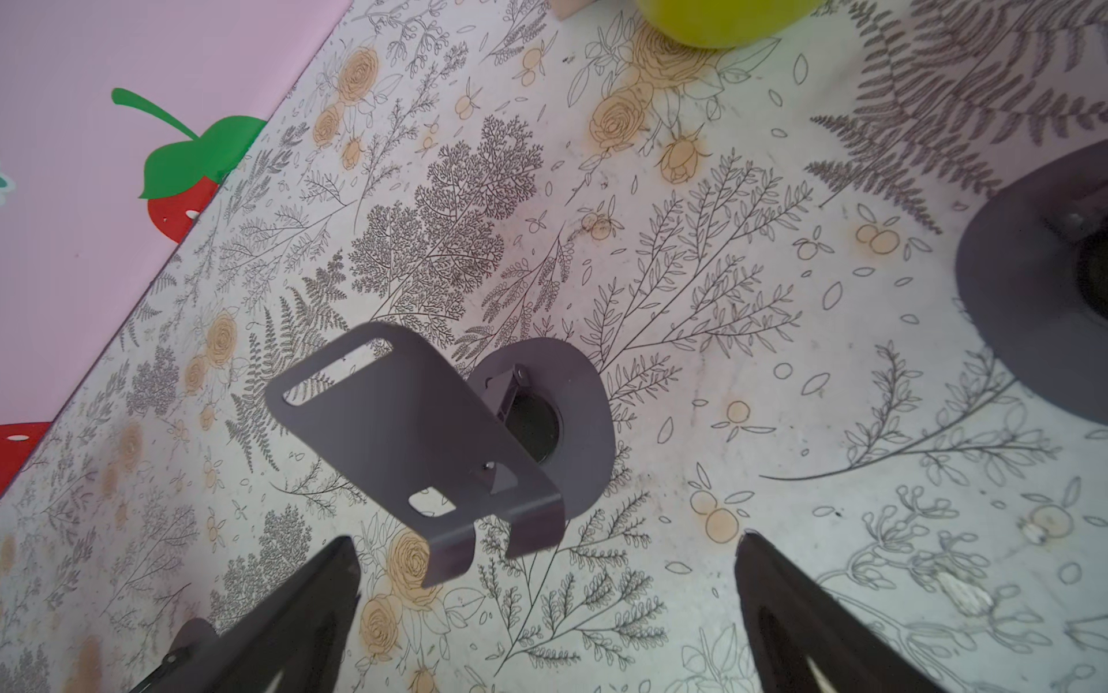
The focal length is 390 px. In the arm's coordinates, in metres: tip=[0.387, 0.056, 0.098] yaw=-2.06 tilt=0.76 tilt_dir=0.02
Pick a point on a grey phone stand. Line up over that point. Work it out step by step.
Grey phone stand: pixel (405, 427)
Spot straight below the gripper: (624, 494)
Error right in the picture ≈ -0.043 m
Error up in the picture ≈ 0.029 m
Picture right, in the arm's axes = (cos(yaw), sin(yaw)) = (cos(-2.06), sin(-2.06)) = (-0.470, -0.883)
Picture up, in the arm's axes = (-sin(yaw), cos(yaw)) = (0.883, -0.470)
Move = error right × picture right + error up × picture up = -0.043 × (-0.470, -0.883) + 0.029 × (0.883, -0.470) = (0.046, 0.024) m
Target = tip + move = (0.387, 0.056) + (0.046, 0.024) = (0.433, 0.080) m
Length of the move = √(0.046² + 0.024²) = 0.052 m
Already lined up (within 0.02 m)? 0.052 ≥ 0.02, so no
